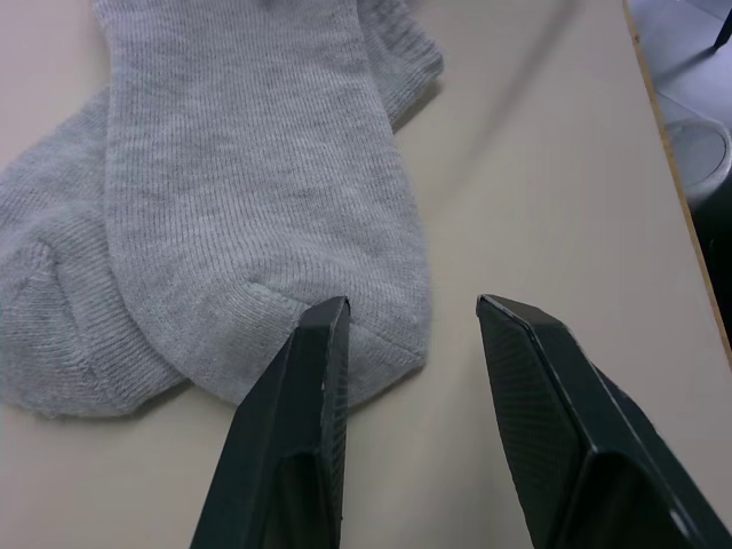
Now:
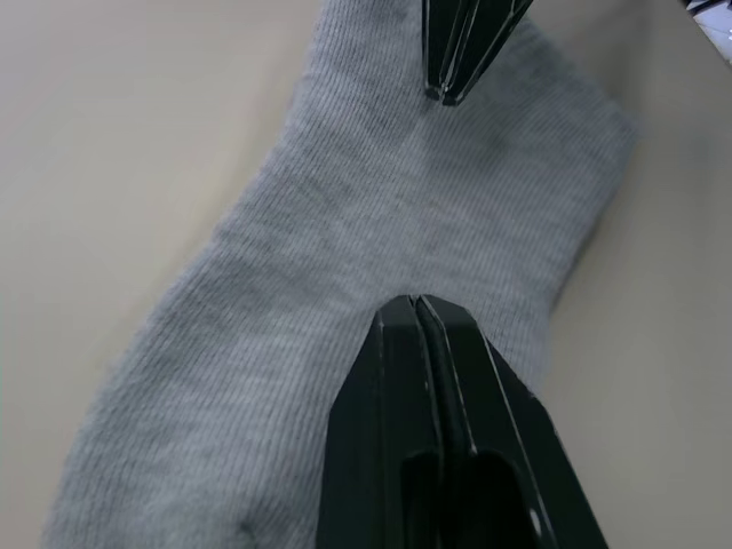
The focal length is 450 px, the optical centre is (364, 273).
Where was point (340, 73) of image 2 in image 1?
out of view
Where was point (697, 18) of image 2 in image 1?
out of view
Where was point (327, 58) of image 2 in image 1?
out of view
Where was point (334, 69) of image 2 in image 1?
out of view
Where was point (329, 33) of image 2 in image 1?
out of view
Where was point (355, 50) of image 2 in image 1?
out of view
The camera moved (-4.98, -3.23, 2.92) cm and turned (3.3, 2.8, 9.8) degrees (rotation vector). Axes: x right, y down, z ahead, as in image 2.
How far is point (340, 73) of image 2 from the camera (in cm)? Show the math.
In image 1: out of view, so can't triangulate
Depth by eye ≈ 11.3 cm
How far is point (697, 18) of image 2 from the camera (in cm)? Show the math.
In image 1: out of view, so can't triangulate
Depth by eye ≈ 17.5 cm
